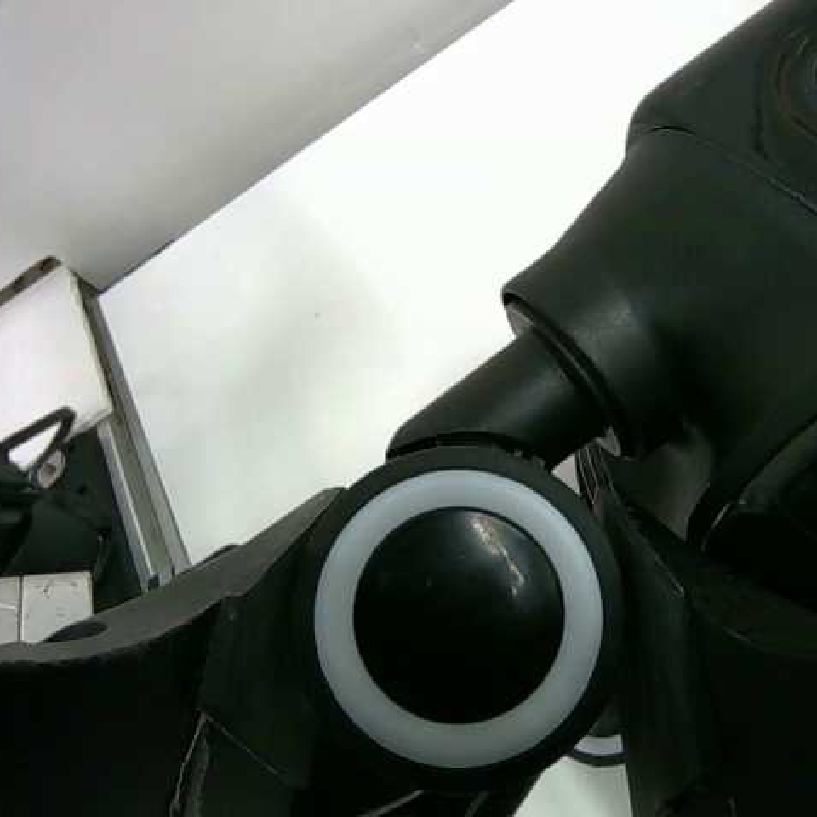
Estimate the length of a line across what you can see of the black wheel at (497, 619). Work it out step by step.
Physical span ≈ 5.1 cm
Edges: (293, 619), (620, 619)
Apparent span = 620 - 293 = 327 px
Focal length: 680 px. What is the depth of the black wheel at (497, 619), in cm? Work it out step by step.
Depth = focal length * physical span / apparent span = 680 * 5.1 / 327 = 10.6 cm
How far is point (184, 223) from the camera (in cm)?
60.2
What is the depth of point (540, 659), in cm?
10.3
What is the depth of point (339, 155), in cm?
54.2
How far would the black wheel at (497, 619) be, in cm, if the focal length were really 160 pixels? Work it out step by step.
Depth = focal length * physical span / apparent span = 160 * 5.1 / 327 = 2.5 cm
